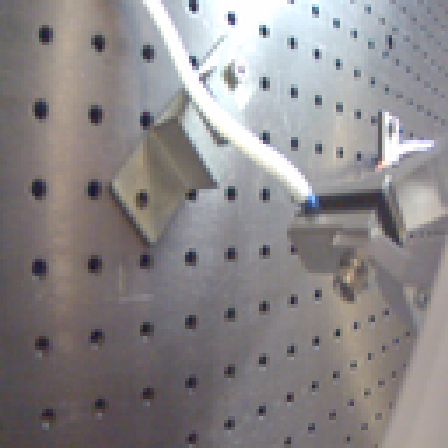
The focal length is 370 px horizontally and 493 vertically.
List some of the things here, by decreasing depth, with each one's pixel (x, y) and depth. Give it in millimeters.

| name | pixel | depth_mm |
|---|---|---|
| metal bolt | [236, 71] | 183 |
| metal bracket | [180, 155] | 159 |

